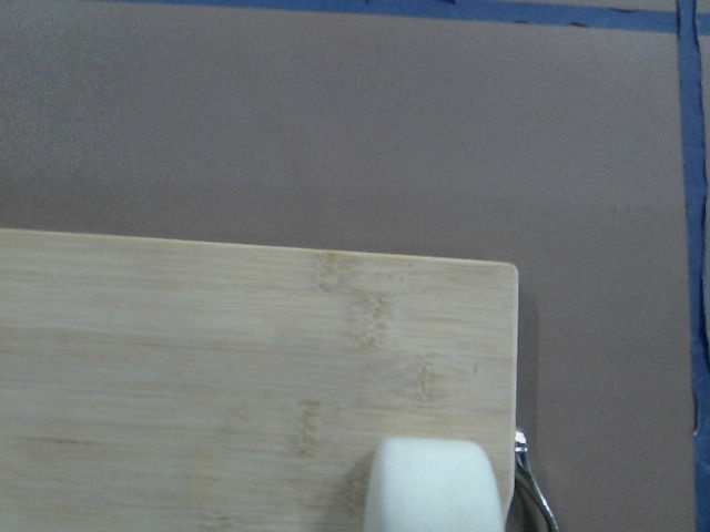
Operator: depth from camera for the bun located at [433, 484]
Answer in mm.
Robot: 144 mm.
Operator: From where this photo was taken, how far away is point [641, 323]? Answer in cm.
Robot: 19.8 cm.
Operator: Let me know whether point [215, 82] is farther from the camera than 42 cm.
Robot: No.
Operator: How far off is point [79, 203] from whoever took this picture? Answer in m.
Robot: 0.203 m.
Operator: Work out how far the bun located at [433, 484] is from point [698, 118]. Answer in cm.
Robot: 18.2 cm.
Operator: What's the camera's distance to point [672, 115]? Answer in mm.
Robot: 210 mm.
